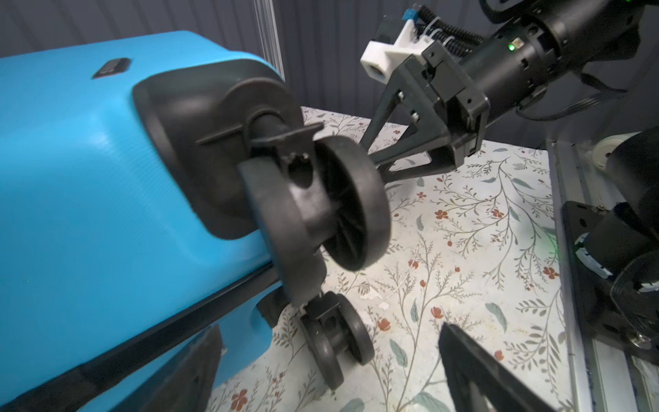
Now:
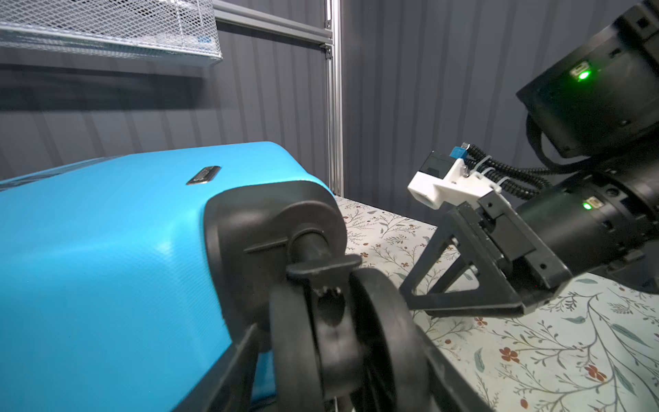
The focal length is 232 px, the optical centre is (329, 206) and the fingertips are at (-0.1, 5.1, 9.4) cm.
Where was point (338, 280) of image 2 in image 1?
[304, 147]
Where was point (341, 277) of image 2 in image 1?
[306, 145]
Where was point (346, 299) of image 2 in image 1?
[314, 164]
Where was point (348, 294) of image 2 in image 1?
[315, 160]
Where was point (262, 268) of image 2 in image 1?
[222, 160]
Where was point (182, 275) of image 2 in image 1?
[133, 168]
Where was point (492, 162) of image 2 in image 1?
[439, 24]
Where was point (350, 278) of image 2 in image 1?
[315, 145]
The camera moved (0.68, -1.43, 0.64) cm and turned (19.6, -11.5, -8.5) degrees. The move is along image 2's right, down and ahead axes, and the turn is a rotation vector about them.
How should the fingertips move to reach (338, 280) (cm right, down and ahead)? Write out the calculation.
Match in image 1: (304, 147)
Lens distortion: small, but non-square pixels can throw off triangulation
Estimated depth ~ 8.2 cm
Right of the camera = (x - centre x) * depth / focal length = (338 - 329) * 8.2 / 232 = 0.3 cm
Down from the camera = (y - centre y) * depth / focal length = (280 - 206) * 8.2 / 232 = 2.6 cm
From the fingertips = (right, down, depth) - fingertips = (0.3, 2.6, 8.2) - (-0.1, 5.1, 9.4) = (0.4, -2.5, -1.2) cm
Is that point where the fingertips would close? no
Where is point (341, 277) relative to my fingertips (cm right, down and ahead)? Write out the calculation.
Match in image 1: (306, 145)
Lens distortion: small, but non-square pixels can throw off triangulation
Estimated depth ~ 8.2 cm
Right of the camera = (x - centre x) * depth / focal length = (341 - 329) * 8.2 / 232 = 0.4 cm
Down from the camera = (y - centre y) * depth / focal length = (277 - 206) * 8.2 / 232 = 2.5 cm
From the fingertips = (right, down, depth) - fingertips = (0.4, 2.5, 8.2) - (-0.1, 5.1, 9.4) = (0.5, -2.6, -1.2) cm
Is that point where the fingertips would close? no
